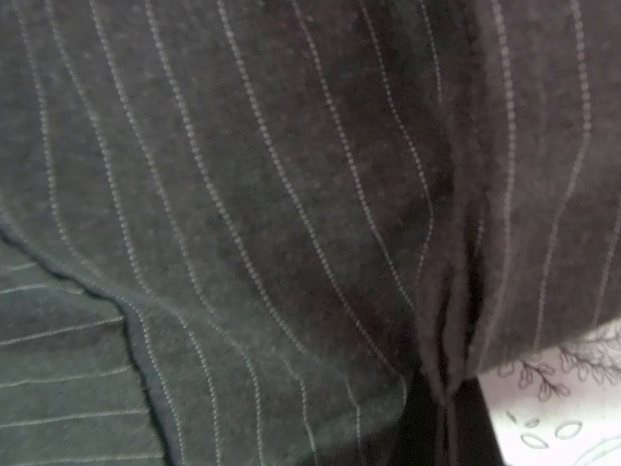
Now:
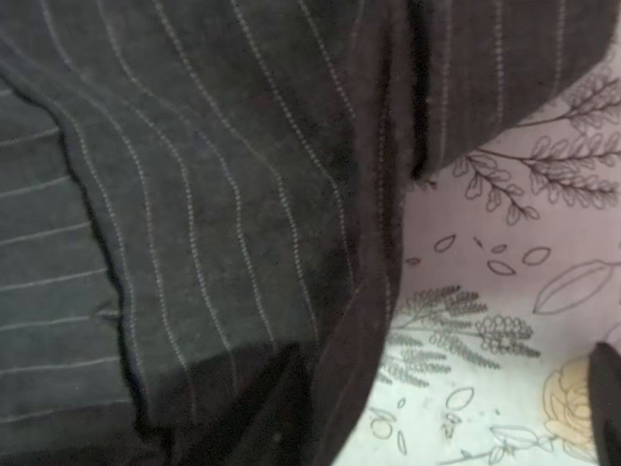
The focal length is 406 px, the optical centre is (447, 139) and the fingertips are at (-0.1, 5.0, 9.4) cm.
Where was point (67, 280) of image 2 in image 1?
[123, 460]
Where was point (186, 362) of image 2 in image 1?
out of view
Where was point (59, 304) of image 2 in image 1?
out of view
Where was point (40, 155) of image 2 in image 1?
[104, 345]
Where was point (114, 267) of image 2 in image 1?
[170, 451]
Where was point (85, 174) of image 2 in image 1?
[146, 362]
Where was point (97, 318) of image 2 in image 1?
out of view
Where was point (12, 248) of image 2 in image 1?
[70, 424]
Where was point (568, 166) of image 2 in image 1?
[596, 347]
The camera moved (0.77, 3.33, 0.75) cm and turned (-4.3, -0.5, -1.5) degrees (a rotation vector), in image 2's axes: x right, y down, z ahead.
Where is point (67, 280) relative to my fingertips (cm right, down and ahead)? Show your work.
Same point in image 1: (123, 460)
Lens distortion: small, but non-square pixels can throw off triangulation
Depth by eye ~ 9.7 cm
Right of the camera ~ -9.1 cm
Down from the camera ~ 3.2 cm
Offset = (right, down, depth) - fingertips = (-9.1, 3.2, 9.7) - (-0.1, 5.0, 9.4) = (-9.0, -1.8, 0.3) cm
Between the fingers? no
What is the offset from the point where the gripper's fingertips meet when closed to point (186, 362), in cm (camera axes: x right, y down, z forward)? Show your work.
Same point in image 1: out of view, so can't triangulate
Depth by eye ~ 10.4 cm
Right of the camera ~ -6.7 cm
Down from the camera ~ 5.4 cm
Offset = (right, down, depth) - fingertips = (-6.7, 5.4, 10.4) - (-0.1, 5.0, 9.4) = (-6.6, 0.4, 1.0) cm
Between the fingers? no
